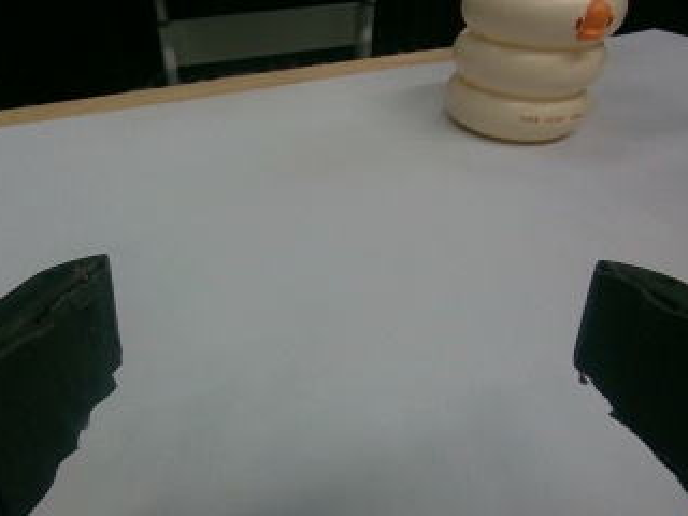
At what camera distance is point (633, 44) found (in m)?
0.56

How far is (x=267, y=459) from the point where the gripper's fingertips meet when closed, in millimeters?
79

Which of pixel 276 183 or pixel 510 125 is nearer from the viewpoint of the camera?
pixel 276 183

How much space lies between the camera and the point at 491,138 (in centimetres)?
35.6

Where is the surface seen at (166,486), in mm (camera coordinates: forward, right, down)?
(146, -58, 75)

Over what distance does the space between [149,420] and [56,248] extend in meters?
0.12

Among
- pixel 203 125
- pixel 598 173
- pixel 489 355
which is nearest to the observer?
pixel 489 355

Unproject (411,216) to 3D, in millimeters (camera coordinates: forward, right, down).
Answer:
(272, 38, -24)

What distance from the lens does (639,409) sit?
0.08m

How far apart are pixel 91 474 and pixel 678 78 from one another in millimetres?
573

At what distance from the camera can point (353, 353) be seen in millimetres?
193

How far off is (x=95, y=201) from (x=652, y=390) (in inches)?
11.07

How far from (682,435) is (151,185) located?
28.1cm

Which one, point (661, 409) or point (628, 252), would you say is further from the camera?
point (628, 252)

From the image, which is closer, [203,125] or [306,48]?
[203,125]

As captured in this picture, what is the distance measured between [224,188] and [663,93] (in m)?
0.40

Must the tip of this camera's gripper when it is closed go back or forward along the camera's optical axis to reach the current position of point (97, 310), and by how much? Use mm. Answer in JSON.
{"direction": "back", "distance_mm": 39}

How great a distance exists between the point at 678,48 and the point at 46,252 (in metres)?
0.65

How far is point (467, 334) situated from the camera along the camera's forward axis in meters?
0.20

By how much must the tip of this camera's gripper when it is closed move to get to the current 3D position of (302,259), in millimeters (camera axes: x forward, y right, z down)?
(124, -21, -7)

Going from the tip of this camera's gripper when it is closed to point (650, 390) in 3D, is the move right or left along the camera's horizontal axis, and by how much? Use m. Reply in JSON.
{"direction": "right", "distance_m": 0.050}

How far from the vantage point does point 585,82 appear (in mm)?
327

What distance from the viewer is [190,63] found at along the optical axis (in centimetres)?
164.9

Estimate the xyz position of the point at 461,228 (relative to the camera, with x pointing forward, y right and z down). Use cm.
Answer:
(26.5, 6.4, -1.6)

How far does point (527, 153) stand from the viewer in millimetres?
340

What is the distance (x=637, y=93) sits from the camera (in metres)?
0.44

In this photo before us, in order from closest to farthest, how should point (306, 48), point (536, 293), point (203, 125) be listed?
point (536, 293), point (203, 125), point (306, 48)
